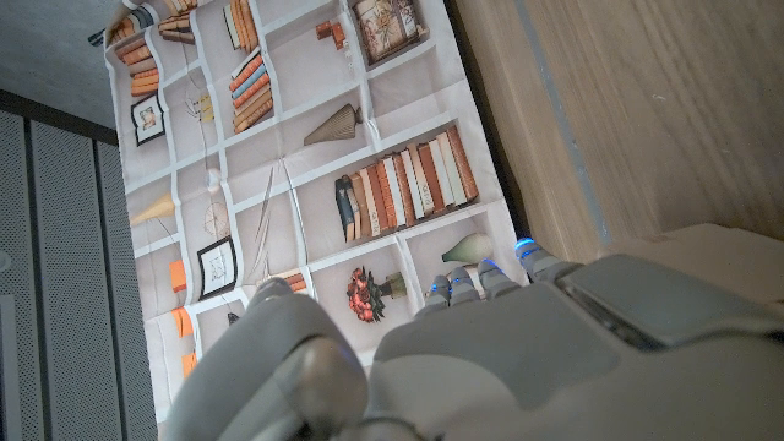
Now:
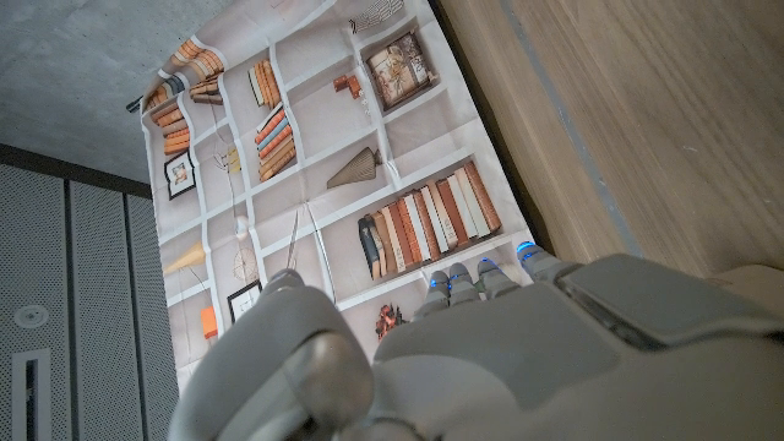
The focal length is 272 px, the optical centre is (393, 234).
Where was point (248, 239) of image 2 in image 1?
[220, 193]
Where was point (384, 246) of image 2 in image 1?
[359, 209]
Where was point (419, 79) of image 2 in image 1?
[408, 32]
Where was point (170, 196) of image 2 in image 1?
[138, 142]
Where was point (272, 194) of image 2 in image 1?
[247, 147]
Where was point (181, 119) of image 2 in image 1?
[150, 58]
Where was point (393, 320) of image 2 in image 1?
[365, 283]
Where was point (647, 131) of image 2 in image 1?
[620, 81]
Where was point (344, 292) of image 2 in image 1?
[317, 252]
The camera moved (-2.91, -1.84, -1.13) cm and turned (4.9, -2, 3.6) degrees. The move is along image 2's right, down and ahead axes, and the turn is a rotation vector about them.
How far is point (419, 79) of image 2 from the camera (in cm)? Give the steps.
In image 1: (408, 32)
Lens distortion: small, but non-square pixels can throw off triangulation
Depth ≈ 57.3 cm
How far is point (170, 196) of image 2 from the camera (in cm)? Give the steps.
In image 1: (138, 142)
Lens distortion: small, but non-square pixels can throw off triangulation
Depth ≈ 72.6 cm
